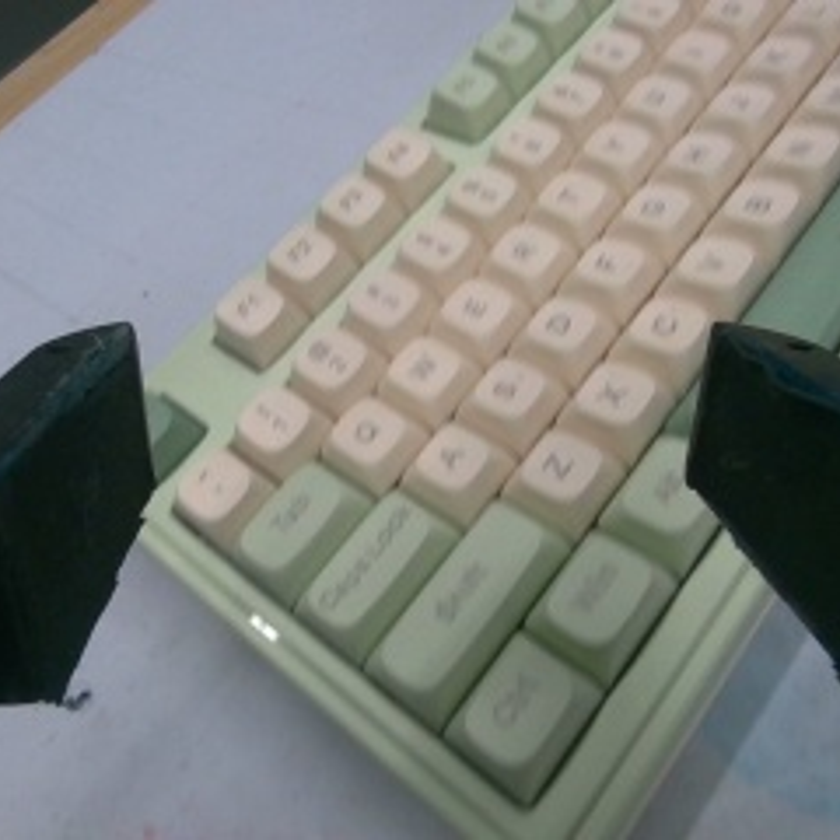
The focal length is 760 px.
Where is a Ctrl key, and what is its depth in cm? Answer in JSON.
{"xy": [523, 715], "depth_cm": 12.2}
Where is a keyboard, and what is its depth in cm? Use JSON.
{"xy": [673, 166], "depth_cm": 17.5}
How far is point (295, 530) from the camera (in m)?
0.151
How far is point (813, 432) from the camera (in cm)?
8.0
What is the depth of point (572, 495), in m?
0.139
